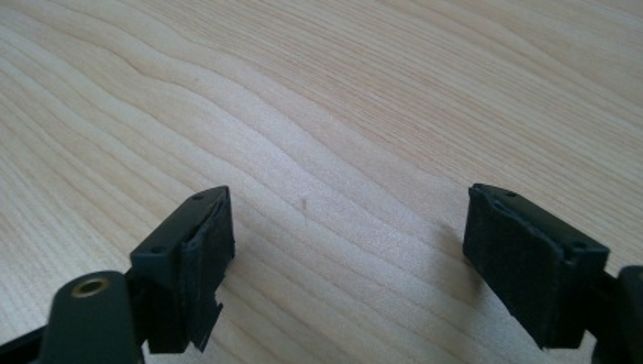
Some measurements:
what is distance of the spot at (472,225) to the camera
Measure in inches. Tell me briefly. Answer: 3.4 inches or so.
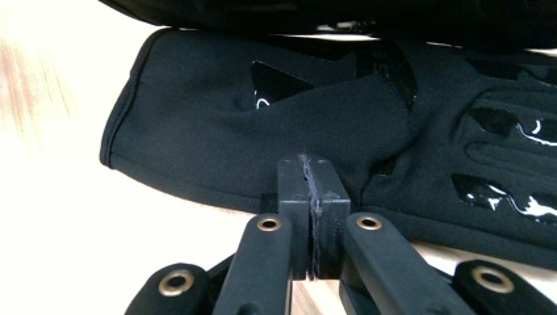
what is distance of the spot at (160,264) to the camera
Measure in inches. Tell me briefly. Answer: 4.3 inches or so.
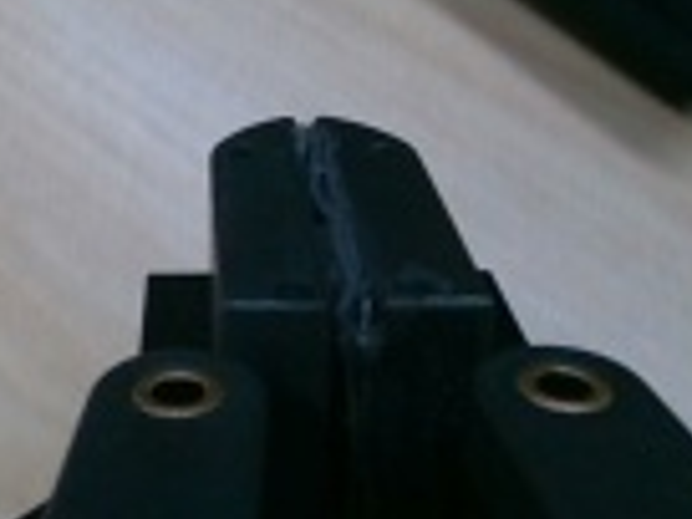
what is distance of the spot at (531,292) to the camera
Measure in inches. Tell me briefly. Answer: 6.2 inches or so.
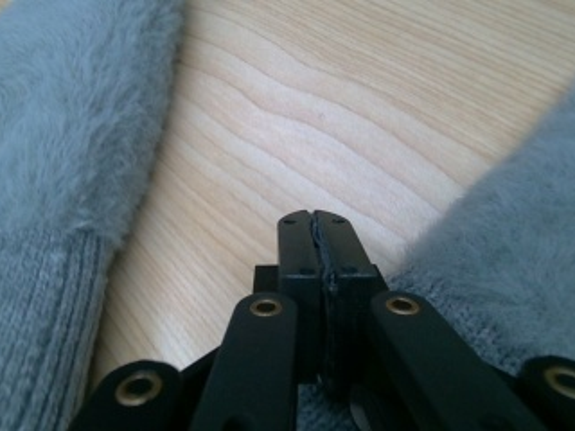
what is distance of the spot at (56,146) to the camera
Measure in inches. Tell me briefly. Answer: 4.8 inches or so.
